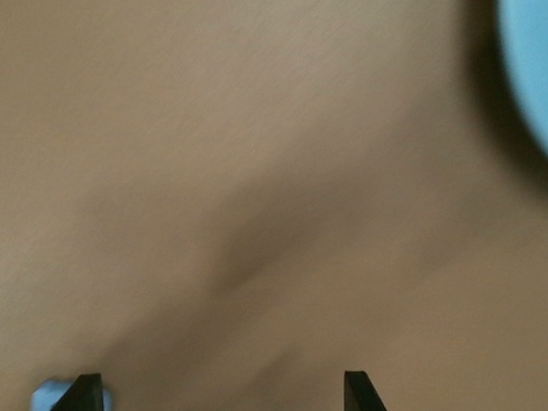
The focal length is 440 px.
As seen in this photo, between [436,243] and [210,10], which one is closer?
[210,10]

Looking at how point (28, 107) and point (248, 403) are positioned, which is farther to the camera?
point (248, 403)

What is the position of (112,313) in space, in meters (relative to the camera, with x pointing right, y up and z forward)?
(-0.080, -0.054, 0.208)

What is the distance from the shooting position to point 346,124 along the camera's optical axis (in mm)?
205

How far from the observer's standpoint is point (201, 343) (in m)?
0.21

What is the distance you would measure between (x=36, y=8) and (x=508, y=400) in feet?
0.99

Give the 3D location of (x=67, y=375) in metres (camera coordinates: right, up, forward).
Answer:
(-0.105, -0.086, 0.211)

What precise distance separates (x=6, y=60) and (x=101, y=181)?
0.07 metres

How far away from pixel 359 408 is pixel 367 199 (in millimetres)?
109

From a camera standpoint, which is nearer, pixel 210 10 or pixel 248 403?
pixel 210 10

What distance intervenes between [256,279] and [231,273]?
12mm

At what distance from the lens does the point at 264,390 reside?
8.67 inches

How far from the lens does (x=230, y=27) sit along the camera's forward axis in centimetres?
19.4

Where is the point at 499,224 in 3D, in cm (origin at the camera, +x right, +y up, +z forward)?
(11.0, -0.9, 21.7)

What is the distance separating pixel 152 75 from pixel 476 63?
0.15m

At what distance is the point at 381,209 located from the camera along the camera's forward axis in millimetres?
212

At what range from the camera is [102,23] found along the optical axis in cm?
19.0

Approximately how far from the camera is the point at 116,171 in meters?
0.20

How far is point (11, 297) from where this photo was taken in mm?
203

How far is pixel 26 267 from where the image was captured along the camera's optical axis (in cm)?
20.2

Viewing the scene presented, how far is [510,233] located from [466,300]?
0.129 ft
